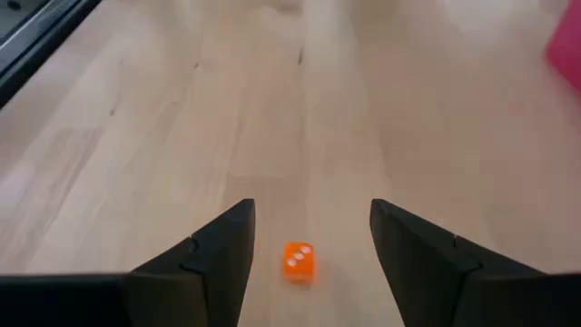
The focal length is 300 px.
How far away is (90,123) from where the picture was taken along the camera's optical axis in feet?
0.696

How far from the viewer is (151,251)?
0.493 ft

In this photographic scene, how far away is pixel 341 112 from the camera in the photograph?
208mm

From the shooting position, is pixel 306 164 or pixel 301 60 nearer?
pixel 306 164

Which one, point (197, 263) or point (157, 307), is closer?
point (157, 307)

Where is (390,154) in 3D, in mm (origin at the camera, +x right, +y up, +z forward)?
(63, 4, 183)

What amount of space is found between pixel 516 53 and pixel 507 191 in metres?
0.149

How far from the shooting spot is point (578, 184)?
0.539 ft

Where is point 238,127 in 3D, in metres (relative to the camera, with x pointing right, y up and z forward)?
(-0.035, 0.023, 0.203)

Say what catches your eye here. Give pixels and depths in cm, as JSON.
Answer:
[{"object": "tiny orange die", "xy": [299, 260], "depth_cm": 13.9}]

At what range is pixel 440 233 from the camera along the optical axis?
76mm

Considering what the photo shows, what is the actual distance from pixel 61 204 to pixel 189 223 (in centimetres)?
8.0

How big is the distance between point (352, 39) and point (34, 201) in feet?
0.865

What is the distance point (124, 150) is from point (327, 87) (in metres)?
0.149

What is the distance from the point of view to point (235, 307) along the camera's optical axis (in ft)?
0.263

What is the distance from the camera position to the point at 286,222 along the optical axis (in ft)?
0.515

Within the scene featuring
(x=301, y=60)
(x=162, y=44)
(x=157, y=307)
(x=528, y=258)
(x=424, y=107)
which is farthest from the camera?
(x=162, y=44)

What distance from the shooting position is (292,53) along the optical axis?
257mm
